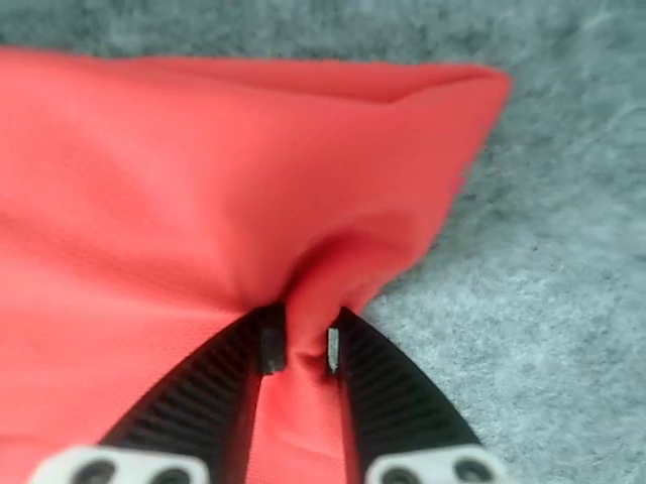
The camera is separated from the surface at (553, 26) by 8cm.
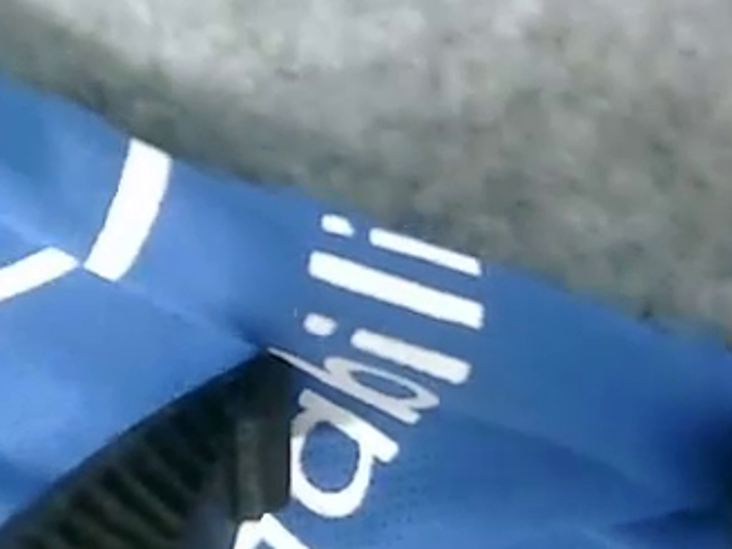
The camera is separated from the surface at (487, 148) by 11cm.
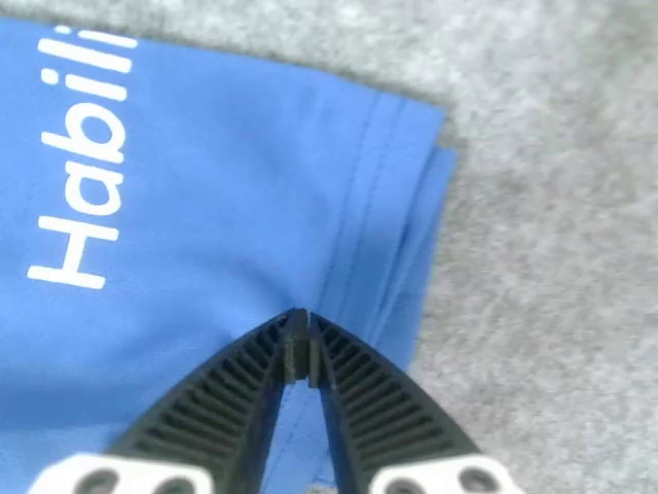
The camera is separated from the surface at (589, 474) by 17cm.
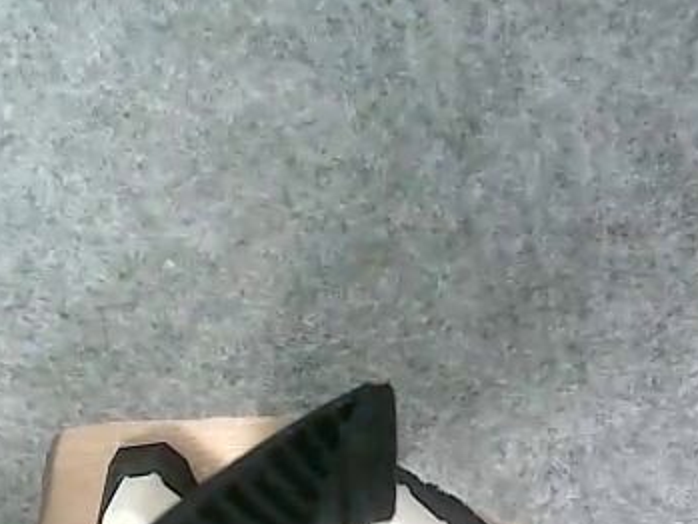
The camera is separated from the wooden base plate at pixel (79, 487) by 25cm.
